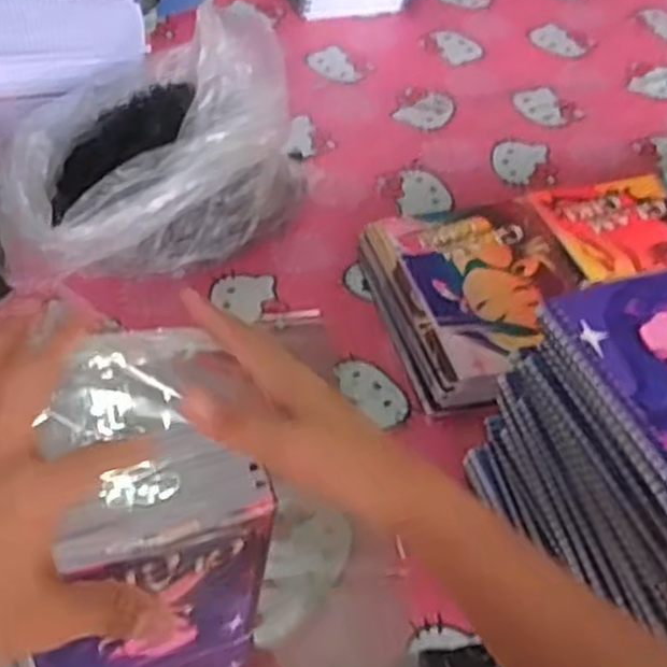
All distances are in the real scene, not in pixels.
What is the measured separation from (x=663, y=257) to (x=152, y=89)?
52.8 centimetres

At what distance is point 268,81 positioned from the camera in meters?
0.827

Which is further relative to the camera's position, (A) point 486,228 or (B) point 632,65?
(B) point 632,65

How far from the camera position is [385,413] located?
0.768 m

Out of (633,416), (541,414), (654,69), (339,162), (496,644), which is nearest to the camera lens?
(496,644)

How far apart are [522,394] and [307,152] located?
46.9 cm

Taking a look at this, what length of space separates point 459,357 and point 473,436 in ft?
0.238

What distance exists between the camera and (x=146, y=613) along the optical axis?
0.357 m

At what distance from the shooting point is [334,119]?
40.98 inches

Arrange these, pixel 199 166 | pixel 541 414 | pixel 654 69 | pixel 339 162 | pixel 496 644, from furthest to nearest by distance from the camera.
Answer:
pixel 654 69 > pixel 339 162 > pixel 199 166 > pixel 541 414 > pixel 496 644

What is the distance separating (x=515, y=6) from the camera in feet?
4.255

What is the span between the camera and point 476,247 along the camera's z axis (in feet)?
2.794

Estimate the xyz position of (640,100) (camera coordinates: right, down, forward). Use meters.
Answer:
(0.389, -0.302, 1.167)

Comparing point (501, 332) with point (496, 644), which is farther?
point (501, 332)

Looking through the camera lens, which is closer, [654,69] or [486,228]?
[486,228]

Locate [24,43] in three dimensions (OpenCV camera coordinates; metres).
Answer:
(-0.322, -0.304, 0.848)

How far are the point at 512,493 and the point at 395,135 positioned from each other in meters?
0.515

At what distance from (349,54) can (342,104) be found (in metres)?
0.116

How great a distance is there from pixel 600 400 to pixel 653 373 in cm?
3.6

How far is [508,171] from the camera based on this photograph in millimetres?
1025

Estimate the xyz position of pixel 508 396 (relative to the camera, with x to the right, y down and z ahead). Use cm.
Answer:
(12.4, 4.5, 65.4)

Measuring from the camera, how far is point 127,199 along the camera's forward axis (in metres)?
0.747

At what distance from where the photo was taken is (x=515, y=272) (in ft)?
2.755
